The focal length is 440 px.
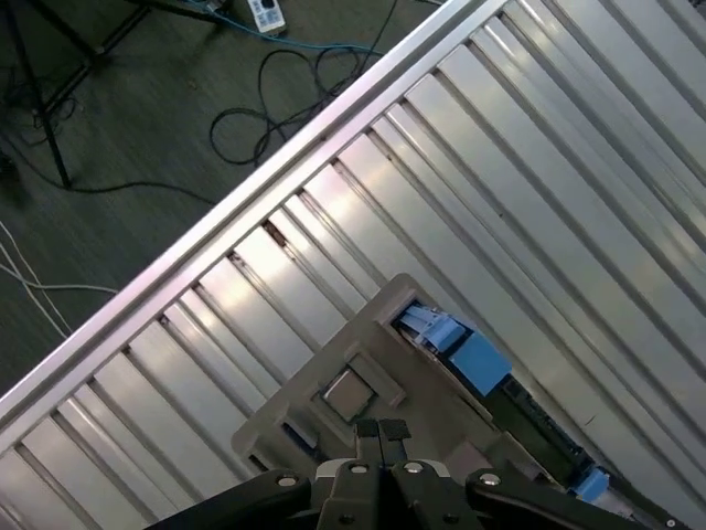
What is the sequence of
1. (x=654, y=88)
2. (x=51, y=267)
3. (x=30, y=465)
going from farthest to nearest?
(x=51, y=267)
(x=654, y=88)
(x=30, y=465)

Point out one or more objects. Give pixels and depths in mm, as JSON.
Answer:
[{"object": "processor chip", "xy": [348, 394], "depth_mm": 359}]

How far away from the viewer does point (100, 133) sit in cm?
120.0

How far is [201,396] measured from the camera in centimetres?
37.1

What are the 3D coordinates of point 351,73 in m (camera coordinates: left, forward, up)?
(-0.003, 1.239, 0.558)

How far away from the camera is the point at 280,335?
37.5 cm

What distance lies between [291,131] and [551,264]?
3.224 feet

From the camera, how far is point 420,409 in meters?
0.369

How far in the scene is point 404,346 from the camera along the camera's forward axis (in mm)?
366

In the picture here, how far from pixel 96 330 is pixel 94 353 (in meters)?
0.020

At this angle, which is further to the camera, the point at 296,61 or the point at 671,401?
the point at 296,61

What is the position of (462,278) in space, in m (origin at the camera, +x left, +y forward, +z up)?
(-0.098, 0.382, -0.008)

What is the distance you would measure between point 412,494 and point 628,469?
38.7 cm

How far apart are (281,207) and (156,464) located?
0.244 metres

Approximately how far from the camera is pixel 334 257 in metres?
0.378

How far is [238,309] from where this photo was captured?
1.228 feet

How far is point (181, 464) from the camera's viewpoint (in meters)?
0.370

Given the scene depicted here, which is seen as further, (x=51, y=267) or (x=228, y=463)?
(x=51, y=267)
